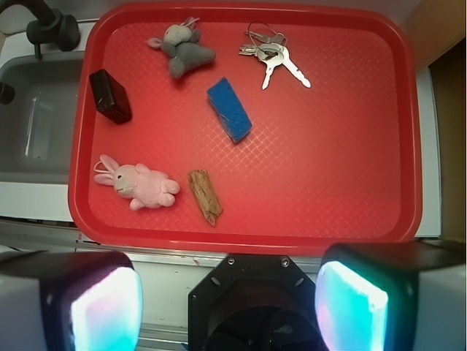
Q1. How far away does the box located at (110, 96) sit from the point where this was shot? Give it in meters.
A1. 0.256 m.

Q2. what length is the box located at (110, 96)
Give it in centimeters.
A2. 6.3 cm.

